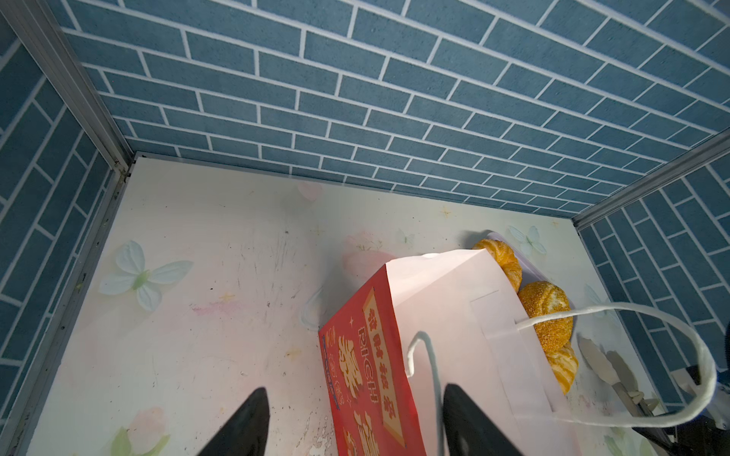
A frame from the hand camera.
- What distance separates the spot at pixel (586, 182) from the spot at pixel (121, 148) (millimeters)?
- Roughly 1060mm in a straight line.
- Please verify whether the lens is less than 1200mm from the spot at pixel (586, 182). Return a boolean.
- True
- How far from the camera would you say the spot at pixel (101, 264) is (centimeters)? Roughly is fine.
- Estimated at 40cm.
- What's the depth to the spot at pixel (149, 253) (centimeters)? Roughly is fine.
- 43cm.
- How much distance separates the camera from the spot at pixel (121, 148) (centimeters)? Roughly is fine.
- Maybe 48cm.
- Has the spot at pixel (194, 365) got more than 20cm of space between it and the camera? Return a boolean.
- True
